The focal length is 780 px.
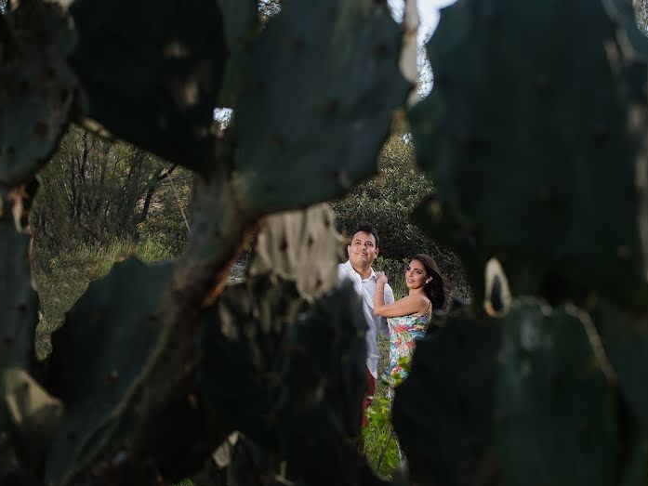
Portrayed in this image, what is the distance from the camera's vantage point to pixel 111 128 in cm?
104

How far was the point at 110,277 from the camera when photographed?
46.0 inches

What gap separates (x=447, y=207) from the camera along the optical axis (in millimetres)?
963

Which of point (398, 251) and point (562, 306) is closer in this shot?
point (562, 306)

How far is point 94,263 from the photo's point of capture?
6.82 meters

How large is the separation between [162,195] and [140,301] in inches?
447

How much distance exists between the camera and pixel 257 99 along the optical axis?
105 cm

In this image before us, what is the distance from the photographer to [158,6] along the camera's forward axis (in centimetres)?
102

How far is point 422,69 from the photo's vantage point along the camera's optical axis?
572 inches

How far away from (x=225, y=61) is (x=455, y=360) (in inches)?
19.6

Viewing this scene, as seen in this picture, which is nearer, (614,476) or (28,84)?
(614,476)

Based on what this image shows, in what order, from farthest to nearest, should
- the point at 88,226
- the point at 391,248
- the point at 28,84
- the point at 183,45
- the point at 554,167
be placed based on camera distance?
the point at 391,248, the point at 88,226, the point at 28,84, the point at 183,45, the point at 554,167

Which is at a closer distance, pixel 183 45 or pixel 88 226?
pixel 183 45

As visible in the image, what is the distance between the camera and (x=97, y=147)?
34.6 feet

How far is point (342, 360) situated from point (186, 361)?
222 millimetres

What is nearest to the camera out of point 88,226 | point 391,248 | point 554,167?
point 554,167

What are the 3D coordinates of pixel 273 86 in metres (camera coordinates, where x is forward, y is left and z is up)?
(1.03, 0.07, 0.21)

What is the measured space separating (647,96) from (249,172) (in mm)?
521

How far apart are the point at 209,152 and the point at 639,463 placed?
25.8 inches

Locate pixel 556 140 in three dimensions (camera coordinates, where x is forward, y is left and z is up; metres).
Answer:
(0.67, -0.20, 0.09)

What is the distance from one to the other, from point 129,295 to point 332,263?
0.38m

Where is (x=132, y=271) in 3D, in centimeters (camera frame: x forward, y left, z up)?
(116, 29, -4)

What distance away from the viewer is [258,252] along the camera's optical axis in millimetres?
1204
